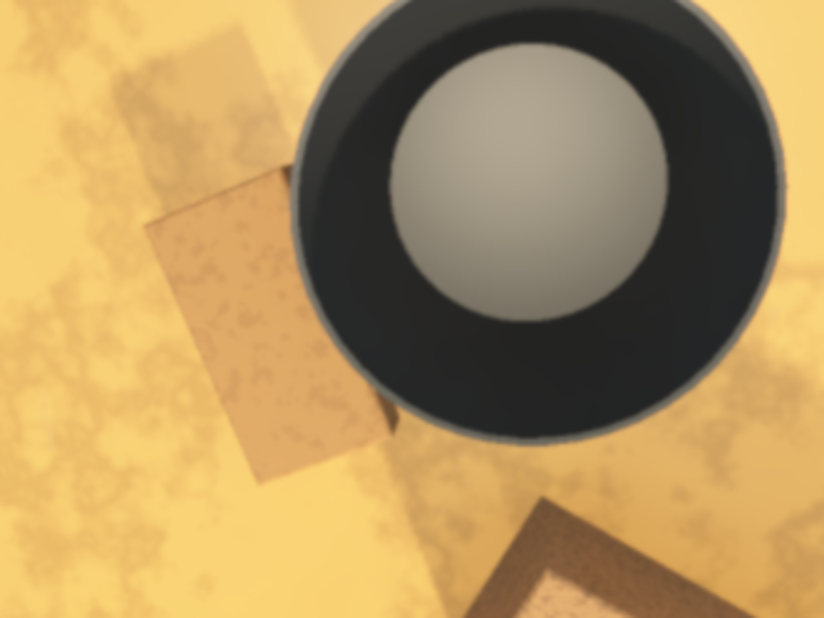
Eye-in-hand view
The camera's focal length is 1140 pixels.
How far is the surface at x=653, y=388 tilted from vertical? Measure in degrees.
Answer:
4 deg
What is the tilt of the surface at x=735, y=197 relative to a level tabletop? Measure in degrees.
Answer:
81 deg
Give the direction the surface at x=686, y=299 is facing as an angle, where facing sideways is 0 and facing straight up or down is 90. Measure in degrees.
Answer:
10 deg
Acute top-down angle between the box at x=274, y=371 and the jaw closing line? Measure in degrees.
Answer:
66 deg
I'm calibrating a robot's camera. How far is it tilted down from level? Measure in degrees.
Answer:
79 deg
